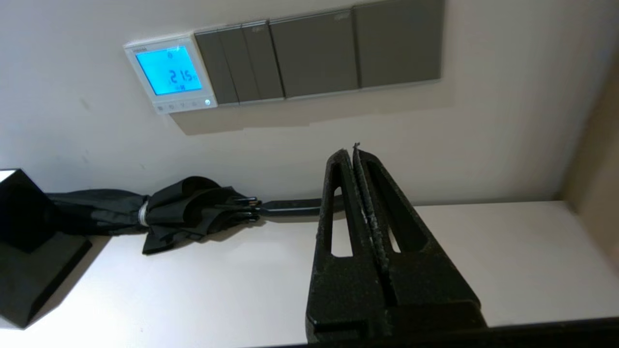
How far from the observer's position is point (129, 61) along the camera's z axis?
0.38 meters

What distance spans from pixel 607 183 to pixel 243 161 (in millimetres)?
433

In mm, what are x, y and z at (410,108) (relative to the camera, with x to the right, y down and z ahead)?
(119, -77, 363)

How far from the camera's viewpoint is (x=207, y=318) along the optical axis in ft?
1.17

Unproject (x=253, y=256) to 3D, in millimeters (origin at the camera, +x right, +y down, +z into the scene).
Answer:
(-74, 110, 413)

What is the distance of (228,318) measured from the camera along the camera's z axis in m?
0.35

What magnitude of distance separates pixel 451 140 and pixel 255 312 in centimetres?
31.2

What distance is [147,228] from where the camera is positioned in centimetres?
47.4

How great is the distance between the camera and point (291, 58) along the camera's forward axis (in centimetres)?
33.0

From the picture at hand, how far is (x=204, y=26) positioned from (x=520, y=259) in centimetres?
43.7

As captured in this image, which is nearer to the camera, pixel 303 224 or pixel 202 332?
pixel 202 332

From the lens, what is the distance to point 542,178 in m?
0.40

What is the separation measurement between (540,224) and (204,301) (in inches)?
16.63

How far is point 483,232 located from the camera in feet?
1.25

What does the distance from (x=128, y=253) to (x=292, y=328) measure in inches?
11.02

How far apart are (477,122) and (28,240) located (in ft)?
1.90

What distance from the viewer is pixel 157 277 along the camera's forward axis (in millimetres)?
413

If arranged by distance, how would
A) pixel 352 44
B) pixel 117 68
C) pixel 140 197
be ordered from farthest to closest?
1. pixel 140 197
2. pixel 117 68
3. pixel 352 44

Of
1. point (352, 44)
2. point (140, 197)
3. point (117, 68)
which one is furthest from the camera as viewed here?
point (140, 197)

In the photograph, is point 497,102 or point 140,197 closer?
point 497,102

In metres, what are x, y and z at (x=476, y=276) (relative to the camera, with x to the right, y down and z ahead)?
(0.187, 0.114, 0.342)

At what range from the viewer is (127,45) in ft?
1.15

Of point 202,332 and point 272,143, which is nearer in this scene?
point 202,332
